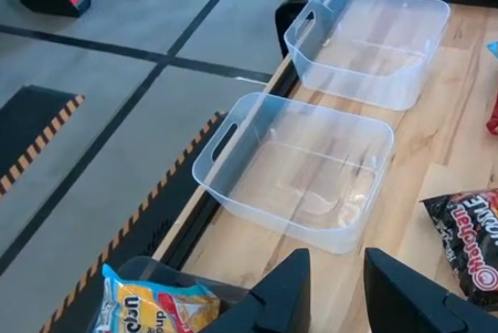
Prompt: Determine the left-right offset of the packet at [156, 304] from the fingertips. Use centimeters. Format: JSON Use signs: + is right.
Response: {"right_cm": -14.5}

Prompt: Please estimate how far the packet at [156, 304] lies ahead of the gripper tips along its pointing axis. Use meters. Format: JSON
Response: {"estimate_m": 0.179}

